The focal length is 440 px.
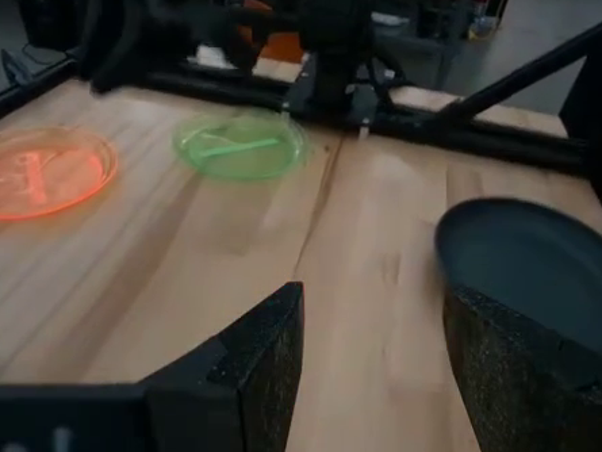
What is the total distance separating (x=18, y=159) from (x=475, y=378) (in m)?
0.529

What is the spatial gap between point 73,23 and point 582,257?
2999mm

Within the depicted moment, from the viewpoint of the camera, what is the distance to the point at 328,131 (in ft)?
1.937

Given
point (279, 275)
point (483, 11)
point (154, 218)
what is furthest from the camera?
point (483, 11)

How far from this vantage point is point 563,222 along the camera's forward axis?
0.436m

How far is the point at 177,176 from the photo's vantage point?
0.488 m

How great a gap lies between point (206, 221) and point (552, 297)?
1.099 ft

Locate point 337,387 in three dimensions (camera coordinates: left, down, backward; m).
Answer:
(-0.026, 0.115, -0.310)

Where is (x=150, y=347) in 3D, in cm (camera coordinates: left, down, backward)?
(10.8, 8.8, -32.6)

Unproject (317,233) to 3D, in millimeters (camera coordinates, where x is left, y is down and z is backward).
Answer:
(-17, 7, -435)

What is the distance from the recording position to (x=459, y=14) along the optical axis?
9.061 ft

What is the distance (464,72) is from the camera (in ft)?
9.677

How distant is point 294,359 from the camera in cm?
9.1

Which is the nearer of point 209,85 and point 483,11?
point 209,85

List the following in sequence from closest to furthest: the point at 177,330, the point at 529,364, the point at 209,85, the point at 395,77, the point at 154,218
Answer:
1. the point at 529,364
2. the point at 177,330
3. the point at 154,218
4. the point at 209,85
5. the point at 395,77

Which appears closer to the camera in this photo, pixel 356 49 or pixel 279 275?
pixel 279 275

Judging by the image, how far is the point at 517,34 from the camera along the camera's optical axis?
3.766 metres

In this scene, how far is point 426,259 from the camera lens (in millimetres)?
417

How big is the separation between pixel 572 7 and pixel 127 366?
6022 mm

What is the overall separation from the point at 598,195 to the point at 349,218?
1.124 feet

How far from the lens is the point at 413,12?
3152 mm

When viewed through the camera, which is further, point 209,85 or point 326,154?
point 209,85

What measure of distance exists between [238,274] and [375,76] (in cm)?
35.2
